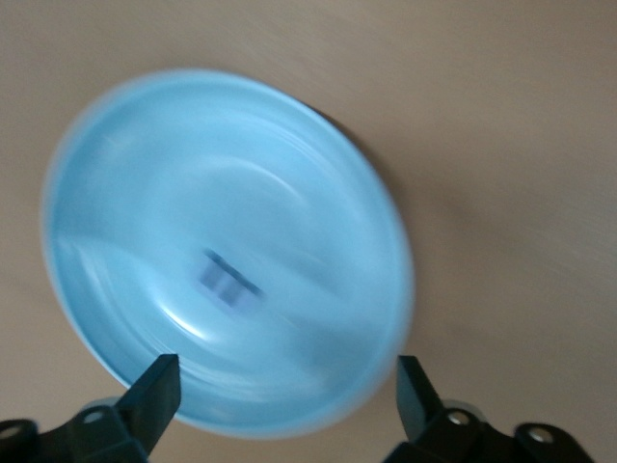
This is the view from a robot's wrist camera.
Query: Is the arm lined up on the blue plate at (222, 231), give or take 5.1 cm?
Result: No
Query: Robot self-check: advance 7 cm in gripper direction; still short of the blue plate?
Result: No
